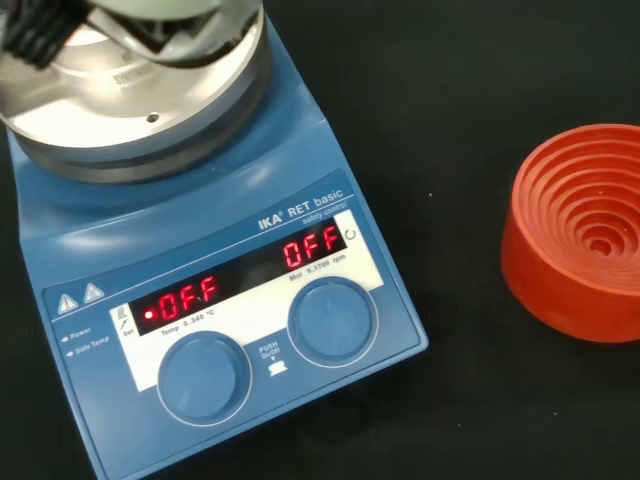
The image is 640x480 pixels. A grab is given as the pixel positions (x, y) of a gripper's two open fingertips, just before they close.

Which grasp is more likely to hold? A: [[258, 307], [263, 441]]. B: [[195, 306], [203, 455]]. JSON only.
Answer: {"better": "B", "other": "misses"}

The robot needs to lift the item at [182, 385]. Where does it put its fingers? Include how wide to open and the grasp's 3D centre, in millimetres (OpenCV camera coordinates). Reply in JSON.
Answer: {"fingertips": [[190, 300], [212, 460]], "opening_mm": 71, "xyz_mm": [-54, 61, 273]}

